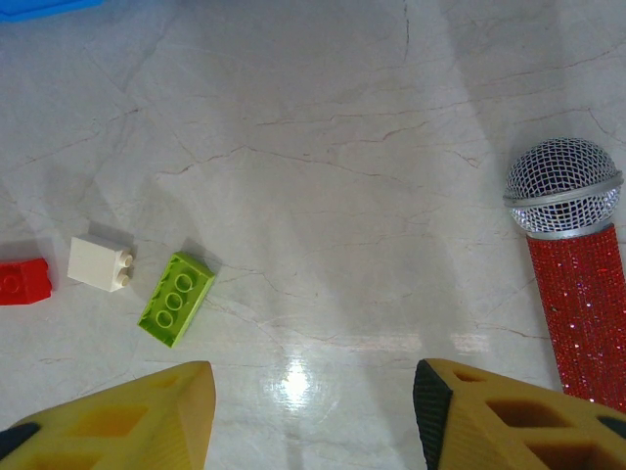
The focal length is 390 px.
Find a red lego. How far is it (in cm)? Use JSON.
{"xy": [22, 281], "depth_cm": 28.1}
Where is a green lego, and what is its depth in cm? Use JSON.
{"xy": [175, 299], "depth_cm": 27.3}
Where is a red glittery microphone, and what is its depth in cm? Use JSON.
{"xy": [577, 264], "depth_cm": 19.0}
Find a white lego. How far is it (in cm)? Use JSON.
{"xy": [100, 263], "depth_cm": 27.3}
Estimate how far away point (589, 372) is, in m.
0.205
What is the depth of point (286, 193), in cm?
25.3
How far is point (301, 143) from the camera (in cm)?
24.6
